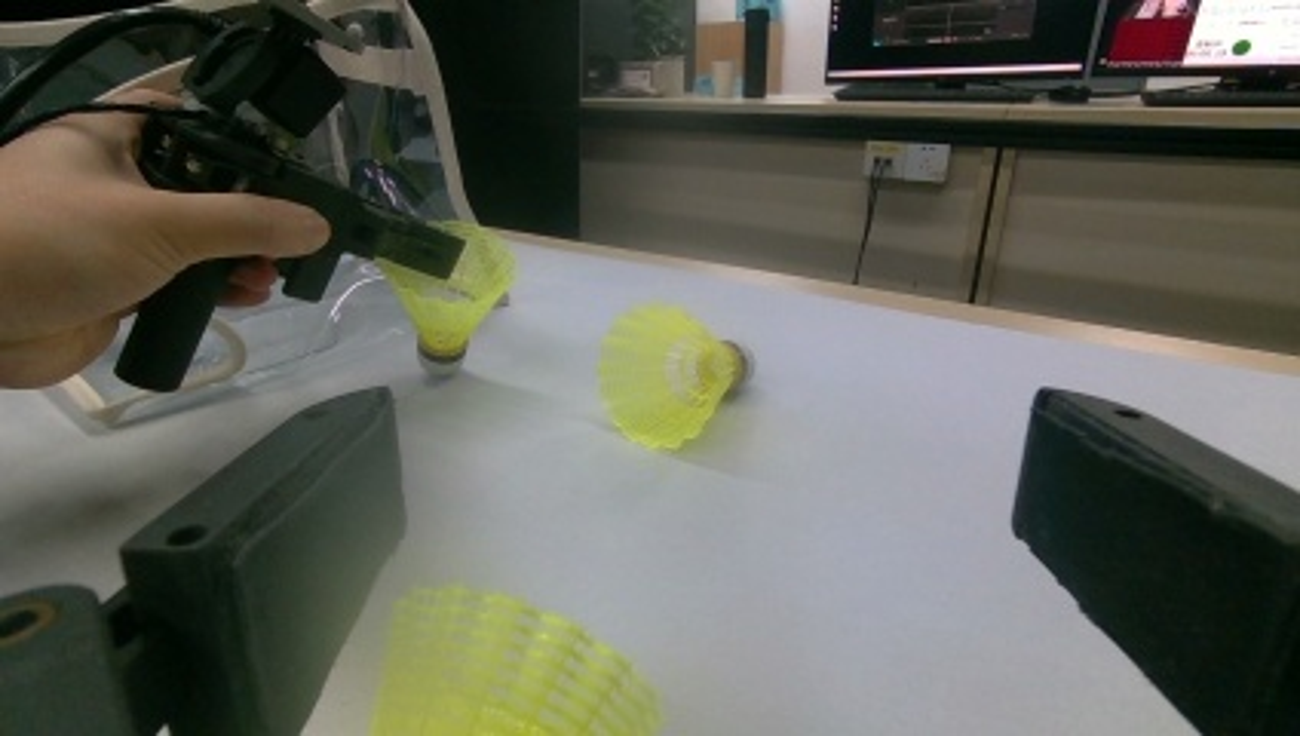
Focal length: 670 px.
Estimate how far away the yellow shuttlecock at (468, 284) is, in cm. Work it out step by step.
True size ≈ 5.9 cm
Opposite edges: (406, 313), (514, 263)
Apparent size = √((514 − 406)² + (313 − 263)²) = 119 px
Depth = focal length × true size ÷ apparent size = 670 × 5.9 ÷ 119 = 33.2 cm
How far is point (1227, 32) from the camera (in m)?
1.372
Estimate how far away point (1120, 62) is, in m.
1.467
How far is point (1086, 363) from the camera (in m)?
0.371
